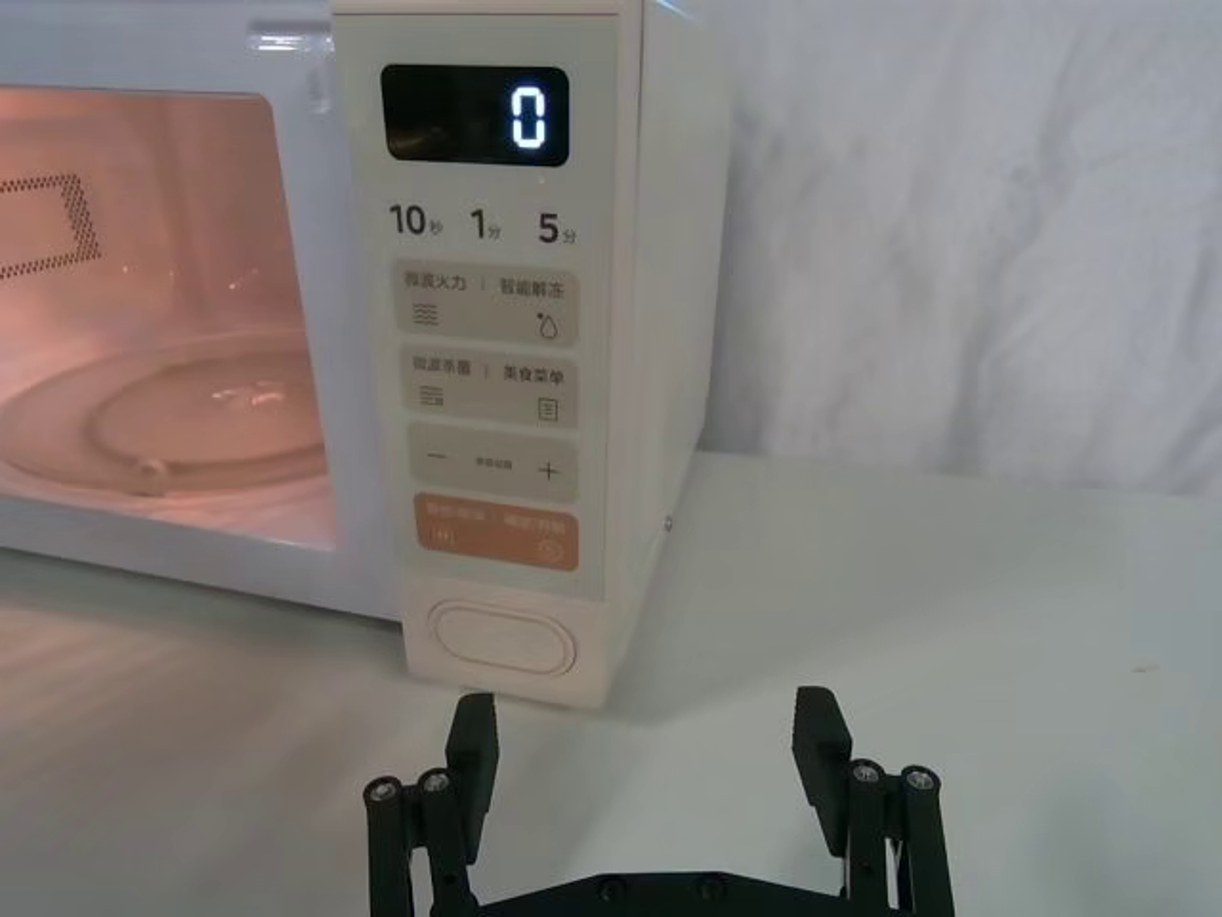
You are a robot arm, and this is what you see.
Longest side of the button — how long, in centimetres? Digits only. Answer: 5.7
